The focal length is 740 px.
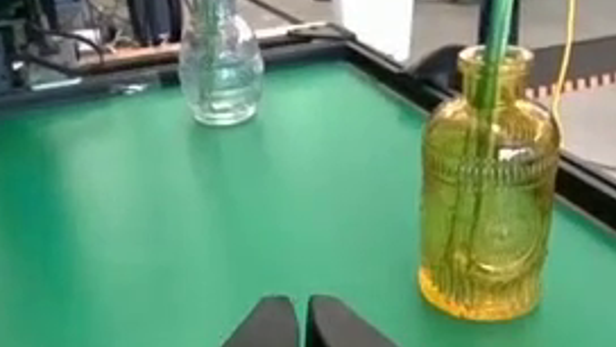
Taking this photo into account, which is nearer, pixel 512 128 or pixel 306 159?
pixel 512 128

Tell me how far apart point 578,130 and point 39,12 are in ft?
7.990

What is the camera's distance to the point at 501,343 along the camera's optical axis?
362 millimetres

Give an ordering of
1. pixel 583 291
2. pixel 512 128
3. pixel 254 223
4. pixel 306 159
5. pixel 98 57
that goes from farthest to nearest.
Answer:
pixel 98 57 > pixel 306 159 > pixel 254 223 > pixel 583 291 > pixel 512 128

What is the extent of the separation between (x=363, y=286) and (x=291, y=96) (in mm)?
332

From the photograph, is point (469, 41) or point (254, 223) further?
point (469, 41)

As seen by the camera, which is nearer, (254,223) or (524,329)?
(524,329)

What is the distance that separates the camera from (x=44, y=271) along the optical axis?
0.431m

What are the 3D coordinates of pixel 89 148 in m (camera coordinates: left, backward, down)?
(0.186, -0.608, -0.021)

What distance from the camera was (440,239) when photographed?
1.243ft

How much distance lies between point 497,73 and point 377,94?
1.163 feet

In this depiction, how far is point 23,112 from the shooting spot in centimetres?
69.9

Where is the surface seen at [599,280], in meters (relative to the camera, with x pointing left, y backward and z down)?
(-0.155, -0.410, 0.058)

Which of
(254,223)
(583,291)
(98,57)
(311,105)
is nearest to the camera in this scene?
(583,291)

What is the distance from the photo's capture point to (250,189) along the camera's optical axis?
1.721 feet

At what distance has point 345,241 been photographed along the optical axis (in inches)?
17.87

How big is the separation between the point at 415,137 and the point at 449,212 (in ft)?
0.781

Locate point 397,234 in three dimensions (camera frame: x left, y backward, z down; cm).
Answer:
(-5.4, -46.1, 3.8)

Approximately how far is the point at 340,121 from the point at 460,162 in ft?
0.944

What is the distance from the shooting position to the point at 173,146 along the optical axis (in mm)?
606

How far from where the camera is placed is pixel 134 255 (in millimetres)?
445

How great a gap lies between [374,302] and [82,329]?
0.156 meters

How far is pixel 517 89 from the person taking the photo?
355 mm
